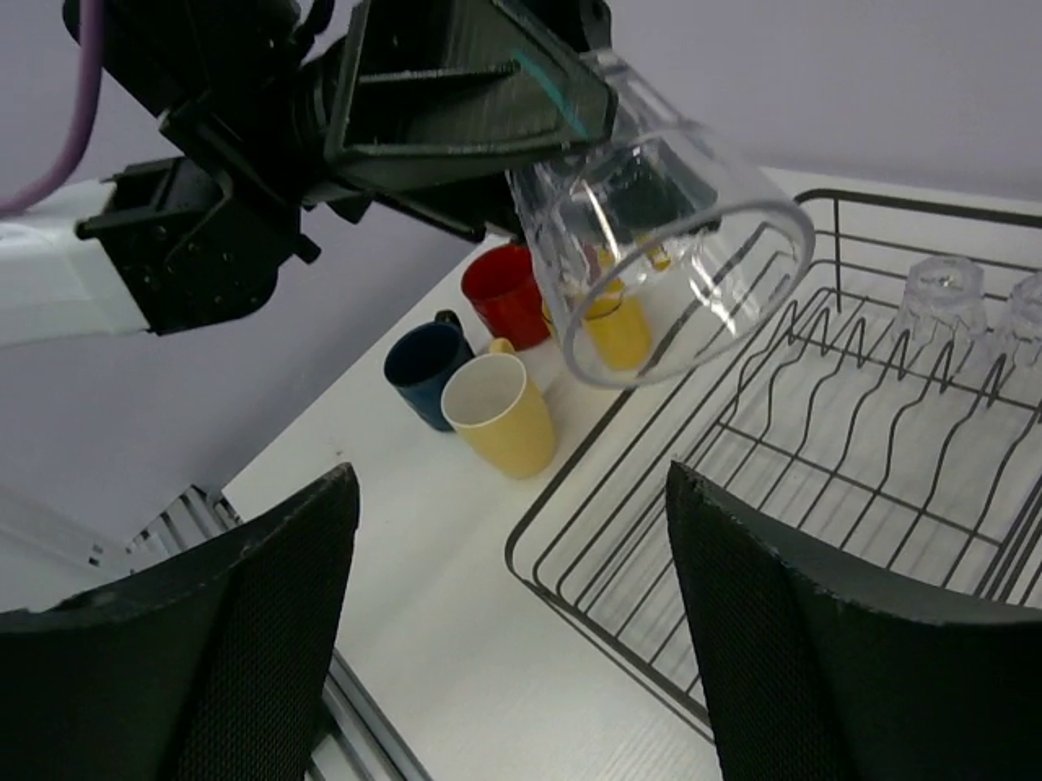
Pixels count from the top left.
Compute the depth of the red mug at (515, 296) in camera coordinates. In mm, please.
655
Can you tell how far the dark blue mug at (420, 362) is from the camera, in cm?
67.3
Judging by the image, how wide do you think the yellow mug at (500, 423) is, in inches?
2.9
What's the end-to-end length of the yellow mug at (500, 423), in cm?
11.7
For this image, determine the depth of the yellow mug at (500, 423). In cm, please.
52.2
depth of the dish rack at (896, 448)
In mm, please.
470
